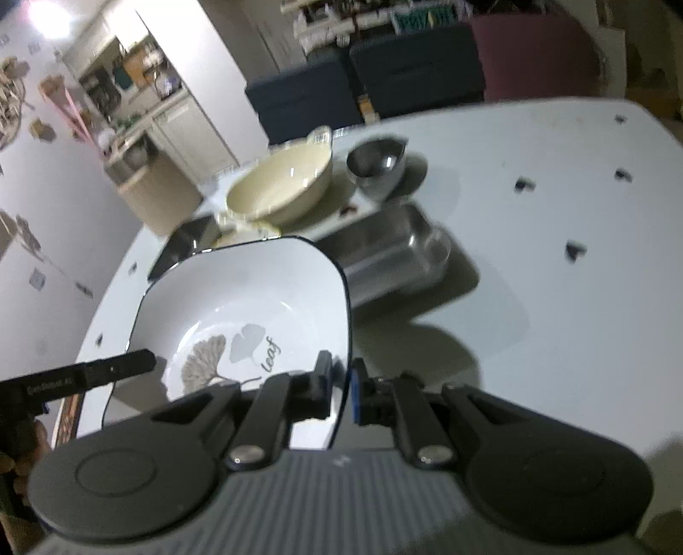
Any idea how far the spot at (290,157) is from the plate located at (256,299), in inches? Not visible? Then just say "N/A".
=> Approximately 14.5 inches.
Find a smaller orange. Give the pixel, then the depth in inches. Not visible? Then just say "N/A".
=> N/A
